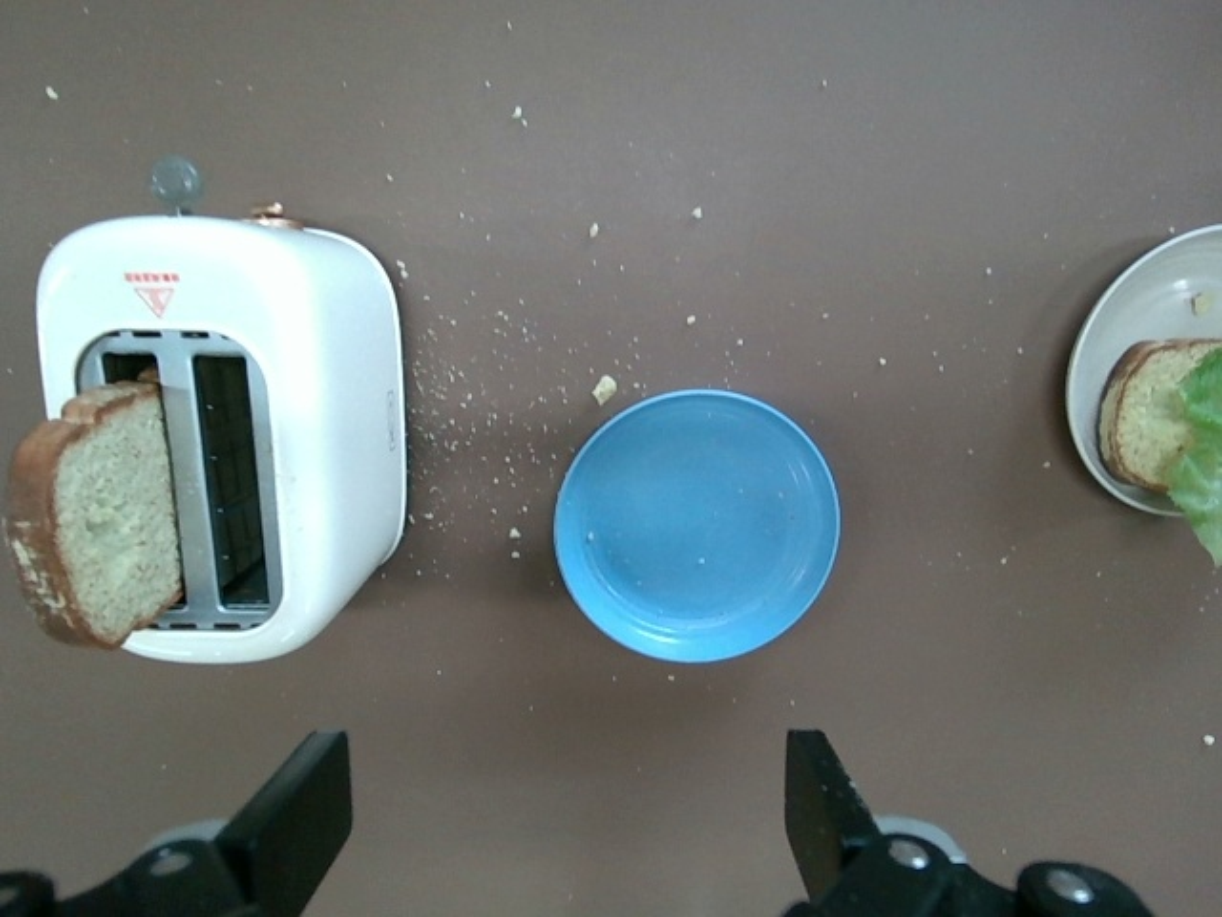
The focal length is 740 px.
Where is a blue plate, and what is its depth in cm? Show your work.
Pixel: (699, 526)
Edges: (554, 526), (839, 526)
Apparent span = 839 - 554 = 285 px
Physical span ≈ 19.7 cm
Depth = focal length × physical span / apparent span = 740 × 19.7 / 285 = 51.2 cm
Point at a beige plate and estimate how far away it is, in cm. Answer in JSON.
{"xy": [1140, 302], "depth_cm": 49.3}
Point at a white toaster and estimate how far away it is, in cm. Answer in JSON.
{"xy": [327, 381], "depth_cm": 36.4}
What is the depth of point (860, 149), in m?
0.477
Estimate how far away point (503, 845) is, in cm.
59.3
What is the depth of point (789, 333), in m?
0.503
